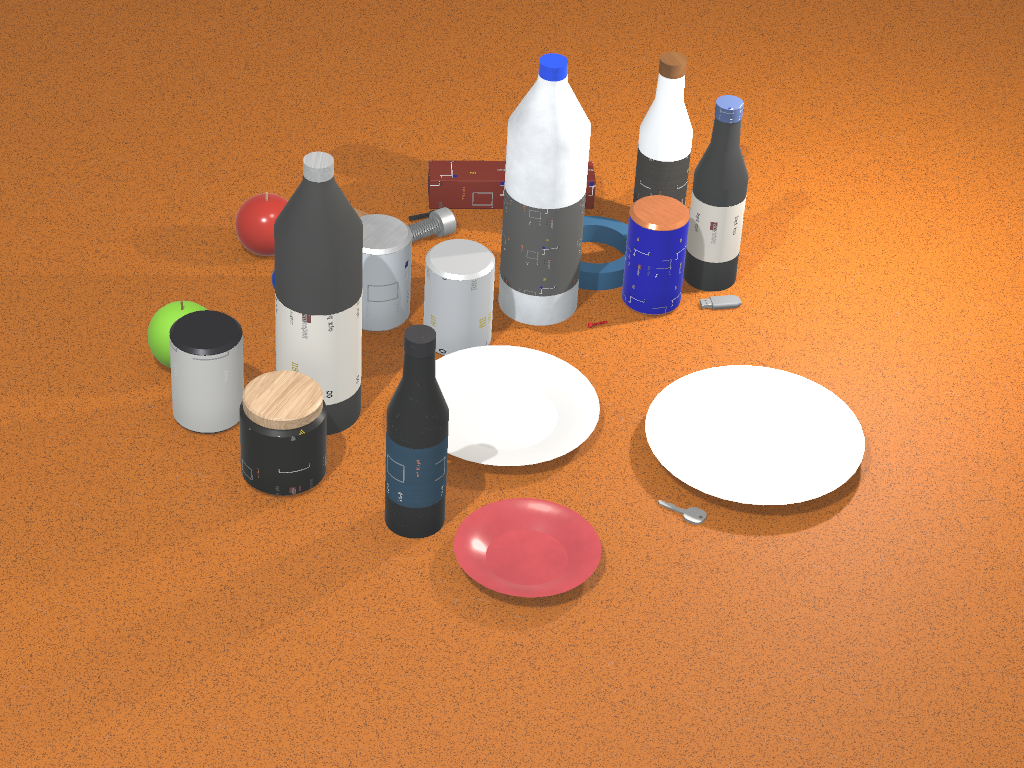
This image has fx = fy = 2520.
Next, the distance between the plate seen at column 527, row 547 and the can seen at column 206, row 371. (in feet) Answer: 1.2 feet
how far is the bottle seen at column 321, row 290 from the spot at pixel column 263, row 252 in real life
(in feet) Answer: 1.2 feet
Estimate how far from the lens the bottle seen at column 321, row 290 is. (in feet) Answer: 8.2 feet
Is the spot at pixel column 263, row 252 nearer than 7 feet to the camera or not? Answer: No
Tell me how far into the scene the plate seen at column 527, row 547 sits, measured from the camera. (in feet) Answer: 8.1 feet
What's the depth of the spot at pixel column 461, row 187 in this frame? (in feet) Answer: 9.6 feet
